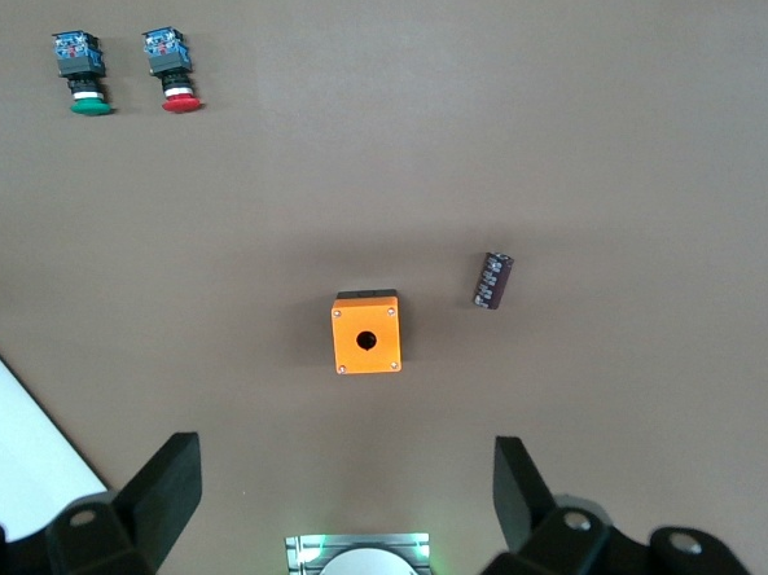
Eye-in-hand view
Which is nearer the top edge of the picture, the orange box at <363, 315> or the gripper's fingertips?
the orange box at <363, 315>
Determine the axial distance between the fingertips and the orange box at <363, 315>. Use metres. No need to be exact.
0.38 metres
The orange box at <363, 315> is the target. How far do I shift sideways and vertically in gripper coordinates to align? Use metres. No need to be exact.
left 0.01 metres, then down 0.04 metres
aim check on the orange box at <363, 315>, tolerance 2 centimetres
no
